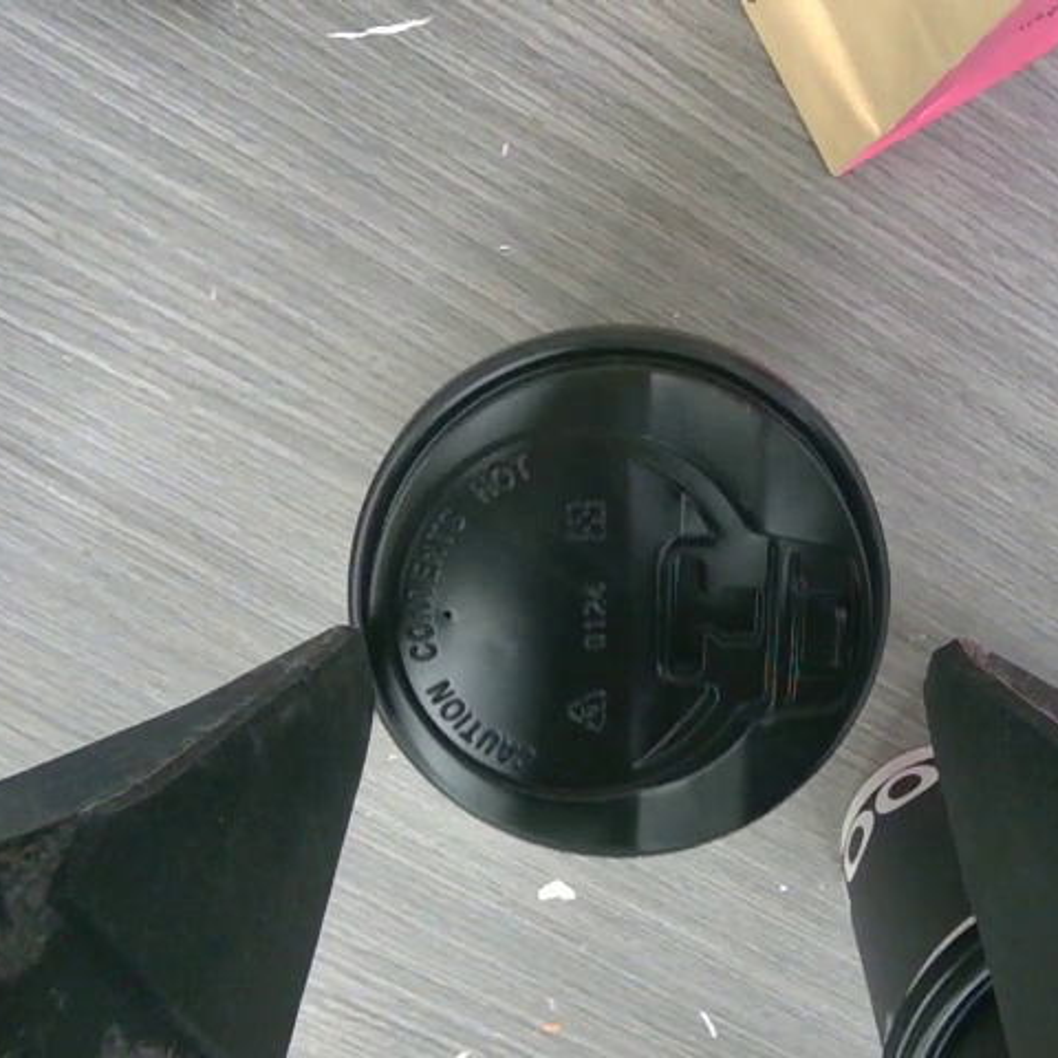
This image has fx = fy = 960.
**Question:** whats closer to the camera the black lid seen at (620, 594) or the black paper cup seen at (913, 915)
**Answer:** The black lid.

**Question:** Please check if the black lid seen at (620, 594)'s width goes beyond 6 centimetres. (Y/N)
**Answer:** Y.

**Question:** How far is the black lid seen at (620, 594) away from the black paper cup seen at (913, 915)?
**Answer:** 4.3 inches.

